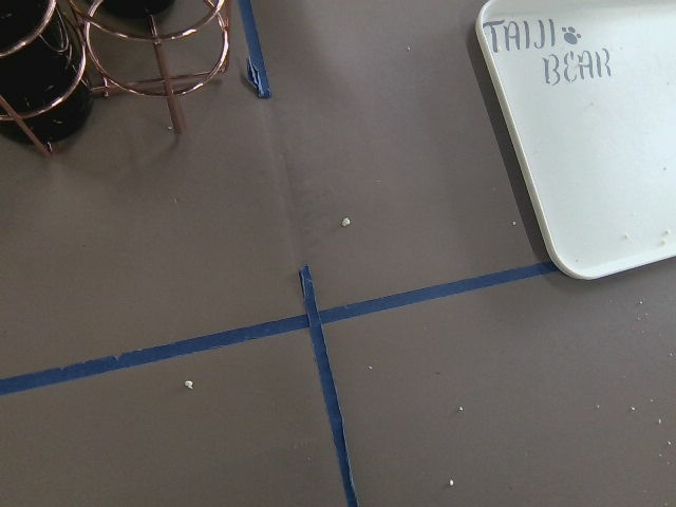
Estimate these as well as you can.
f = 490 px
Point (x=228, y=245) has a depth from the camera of 35.4 cm.
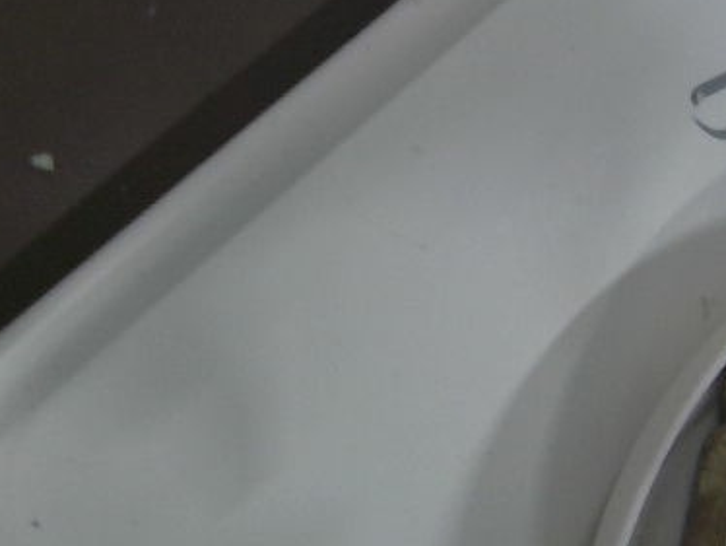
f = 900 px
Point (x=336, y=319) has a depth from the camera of 18.6 cm.
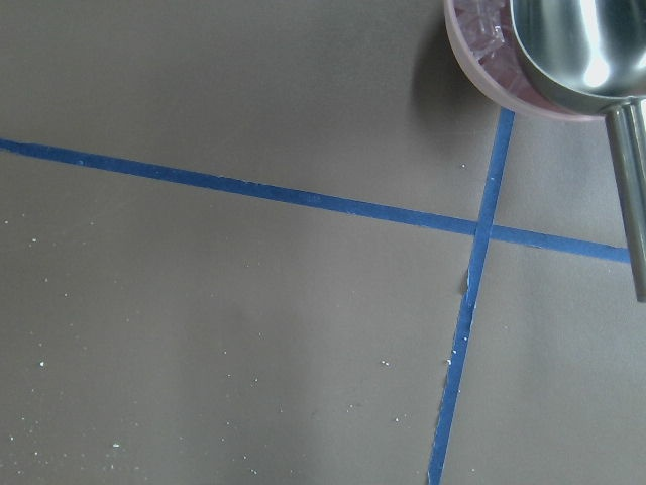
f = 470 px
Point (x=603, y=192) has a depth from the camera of 32.0 cm.
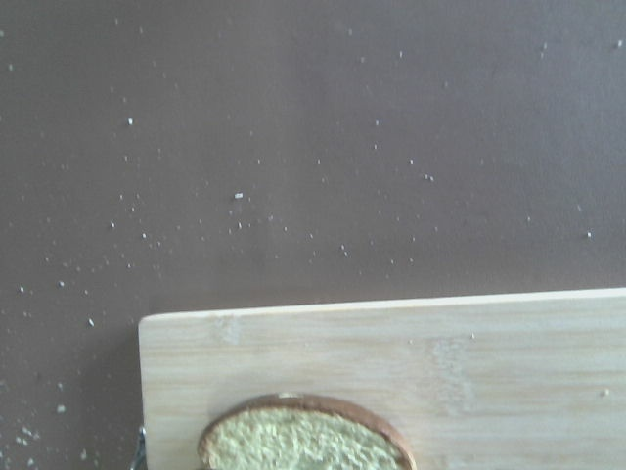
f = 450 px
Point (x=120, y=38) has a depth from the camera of 27.2 cm.
